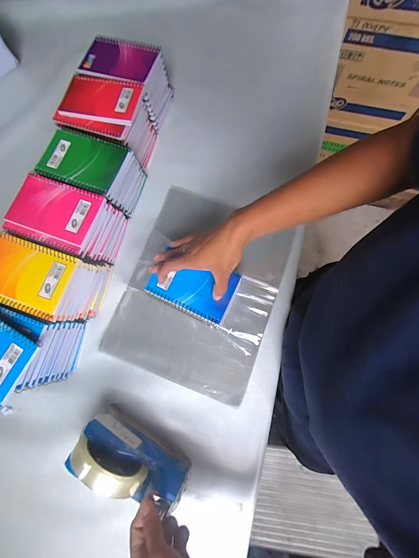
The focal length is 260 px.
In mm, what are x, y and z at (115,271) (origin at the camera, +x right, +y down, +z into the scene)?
(-171, -13, 480)

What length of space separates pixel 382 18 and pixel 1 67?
0.889 meters

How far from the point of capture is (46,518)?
15.48 inches

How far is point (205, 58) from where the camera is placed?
0.744 metres

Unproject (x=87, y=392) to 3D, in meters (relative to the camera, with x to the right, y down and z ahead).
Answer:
(-0.199, 0.185, 0.431)

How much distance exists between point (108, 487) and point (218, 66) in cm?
97.9

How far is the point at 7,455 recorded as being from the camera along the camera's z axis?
0.421 meters

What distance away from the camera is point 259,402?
1.361 feet

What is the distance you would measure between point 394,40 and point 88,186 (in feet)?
2.776

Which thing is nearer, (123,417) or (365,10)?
(123,417)

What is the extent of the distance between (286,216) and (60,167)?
350 millimetres

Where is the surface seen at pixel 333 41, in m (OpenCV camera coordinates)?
(0.326, -0.626, 0.693)

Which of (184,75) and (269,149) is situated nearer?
(184,75)

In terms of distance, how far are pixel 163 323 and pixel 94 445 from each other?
7.65 inches

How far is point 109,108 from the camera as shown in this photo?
0.433 metres

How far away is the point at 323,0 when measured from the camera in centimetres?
61.7

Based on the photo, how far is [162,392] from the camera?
42.6cm

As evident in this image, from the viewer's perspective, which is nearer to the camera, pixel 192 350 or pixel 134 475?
pixel 134 475

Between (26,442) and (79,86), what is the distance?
599 mm

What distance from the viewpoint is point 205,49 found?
2.366 feet

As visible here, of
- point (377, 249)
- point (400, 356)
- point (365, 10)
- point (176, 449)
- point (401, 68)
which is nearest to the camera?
point (400, 356)

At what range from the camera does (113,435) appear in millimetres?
359

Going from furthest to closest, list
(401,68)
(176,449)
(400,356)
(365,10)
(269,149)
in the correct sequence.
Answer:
(269,149), (401,68), (365,10), (176,449), (400,356)
